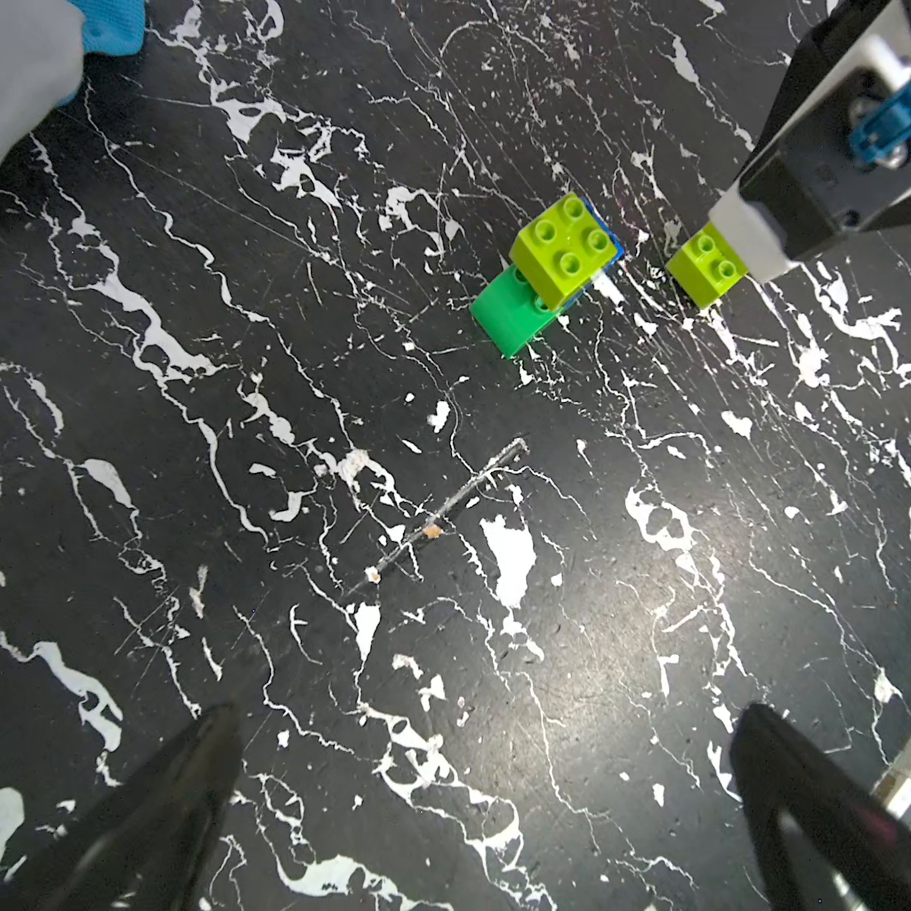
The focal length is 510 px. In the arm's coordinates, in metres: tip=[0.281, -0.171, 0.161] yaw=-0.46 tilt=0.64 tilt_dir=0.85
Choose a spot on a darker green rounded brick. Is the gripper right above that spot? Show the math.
Darker green rounded brick: at (509, 316)
Where the gripper would land: (433, 610)
Error right in the image ≈ 0.033 m
Error up in the image ≈ 0.130 m
Image right, in the arm's axes = (cos(yaw), sin(yaw)) = (cos(-0.46), sin(-0.46)) = (0.896, -0.444)
Image up, in the arm's axes = (-sin(yaw), cos(yaw)) = (0.444, 0.896)
Move = error right * image right + error up * image up = 0.033 * (0.896, -0.444) + 0.130 * (0.444, 0.896) = (0.087, 0.102) m
New position = tip + move = (0.281, -0.171) + (0.087, 0.102) = (0.368, -0.069) m
Length of the move = sqrt(0.087^2 + 0.102^2) = 0.134 m
Lined up (within 0.02 m)? 0.134 >= 0.02, so no
